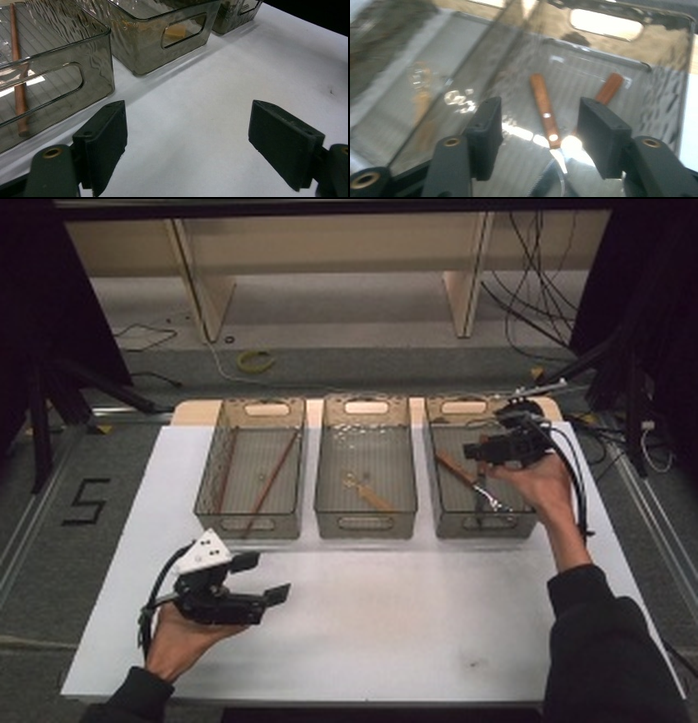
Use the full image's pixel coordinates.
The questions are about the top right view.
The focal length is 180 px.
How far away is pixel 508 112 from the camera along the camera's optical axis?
8.87 inches

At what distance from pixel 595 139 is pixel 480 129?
0.052 m

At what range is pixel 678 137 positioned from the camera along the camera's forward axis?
0.411ft

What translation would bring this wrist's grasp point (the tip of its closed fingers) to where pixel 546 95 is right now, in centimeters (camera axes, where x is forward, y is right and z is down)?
(10.9, 1.9, -1.0)

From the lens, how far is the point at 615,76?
0.219m

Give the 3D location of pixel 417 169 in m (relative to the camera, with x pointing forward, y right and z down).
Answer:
(0.063, -0.038, 0.025)

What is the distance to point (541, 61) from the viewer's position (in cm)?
25.2

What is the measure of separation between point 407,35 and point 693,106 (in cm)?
41.8

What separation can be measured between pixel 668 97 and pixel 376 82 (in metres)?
0.377

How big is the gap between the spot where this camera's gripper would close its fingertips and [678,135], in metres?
0.104

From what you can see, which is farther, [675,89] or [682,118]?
[675,89]

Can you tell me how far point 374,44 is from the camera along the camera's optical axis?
0.258 metres

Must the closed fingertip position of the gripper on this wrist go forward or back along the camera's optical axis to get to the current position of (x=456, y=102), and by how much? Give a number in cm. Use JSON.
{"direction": "forward", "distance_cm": 7.2}

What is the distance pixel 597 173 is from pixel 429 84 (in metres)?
0.249

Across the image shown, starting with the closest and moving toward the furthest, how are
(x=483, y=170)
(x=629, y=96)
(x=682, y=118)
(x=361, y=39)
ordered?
1. (x=483, y=170)
2. (x=682, y=118)
3. (x=629, y=96)
4. (x=361, y=39)

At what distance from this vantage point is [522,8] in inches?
9.41

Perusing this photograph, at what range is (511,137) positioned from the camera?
0.212m

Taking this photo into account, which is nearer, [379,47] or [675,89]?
[675,89]

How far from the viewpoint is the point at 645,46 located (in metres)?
0.211

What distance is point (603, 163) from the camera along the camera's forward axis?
0.247 ft

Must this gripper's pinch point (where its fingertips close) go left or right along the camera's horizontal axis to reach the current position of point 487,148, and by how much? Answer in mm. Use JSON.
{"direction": "left", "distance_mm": 23}

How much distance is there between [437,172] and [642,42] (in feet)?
0.801

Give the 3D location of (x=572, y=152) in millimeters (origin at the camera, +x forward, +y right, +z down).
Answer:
(196, 54, 60)

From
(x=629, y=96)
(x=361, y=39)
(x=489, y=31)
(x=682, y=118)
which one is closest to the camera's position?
(x=682, y=118)

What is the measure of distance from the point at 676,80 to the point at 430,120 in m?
0.220

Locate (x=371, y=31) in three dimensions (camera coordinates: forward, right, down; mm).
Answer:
(251, -215, -95)

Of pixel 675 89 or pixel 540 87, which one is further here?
pixel 540 87
